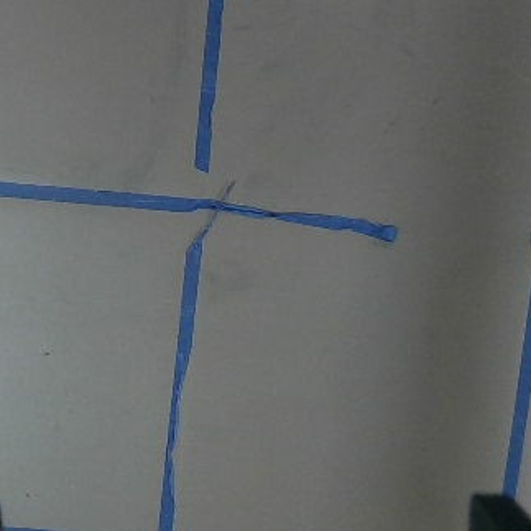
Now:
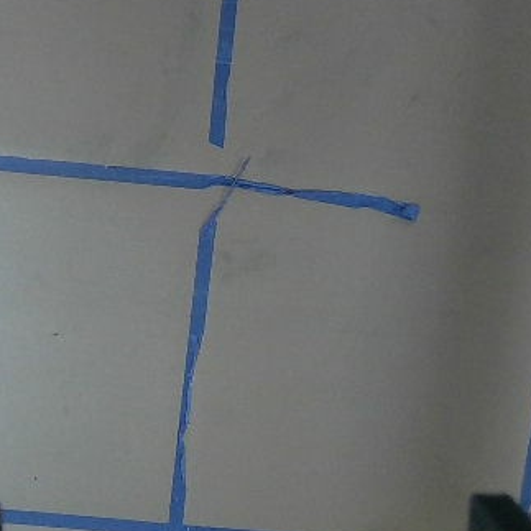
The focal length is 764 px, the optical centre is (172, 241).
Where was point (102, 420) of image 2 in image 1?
[93, 437]
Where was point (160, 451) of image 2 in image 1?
[149, 467]
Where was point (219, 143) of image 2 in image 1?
[204, 168]
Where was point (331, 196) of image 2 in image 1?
[312, 219]
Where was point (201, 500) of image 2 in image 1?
[189, 515]
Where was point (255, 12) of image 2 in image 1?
[238, 43]
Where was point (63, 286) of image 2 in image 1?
[54, 307]
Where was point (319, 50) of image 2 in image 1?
[300, 79]
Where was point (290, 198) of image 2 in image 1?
[273, 220]
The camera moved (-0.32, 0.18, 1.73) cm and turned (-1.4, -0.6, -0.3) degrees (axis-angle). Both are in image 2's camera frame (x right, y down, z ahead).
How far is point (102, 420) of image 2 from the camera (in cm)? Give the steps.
Same point in image 1: (93, 437)
Lens distortion: small
Without the rotation = (93, 437) rotated by (1.4, 0.6, 0.3) degrees = (101, 417)
Disparity in y = 417 - 420 = -3 px, too small to triangulate
Estimated depth ≈ 51.2 cm
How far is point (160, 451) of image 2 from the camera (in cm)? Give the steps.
Same point in image 1: (149, 467)
Lens distortion: small
Without the rotation = (149, 467) rotated by (1.4, 0.6, 0.3) degrees = (156, 447)
Disparity in x = 156 - 160 = -4 px, too small to triangulate
Estimated depth ≈ 51.5 cm
